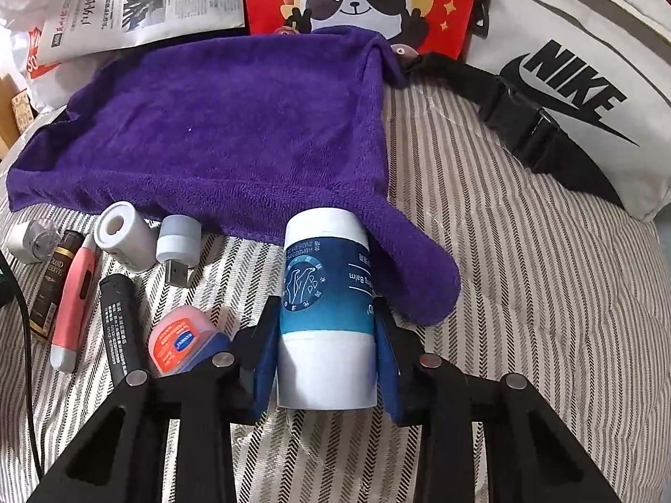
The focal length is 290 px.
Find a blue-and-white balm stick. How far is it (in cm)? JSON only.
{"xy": [327, 316], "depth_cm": 9.1}
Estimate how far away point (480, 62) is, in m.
0.226
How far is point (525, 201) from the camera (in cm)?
16.8
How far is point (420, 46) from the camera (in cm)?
23.9
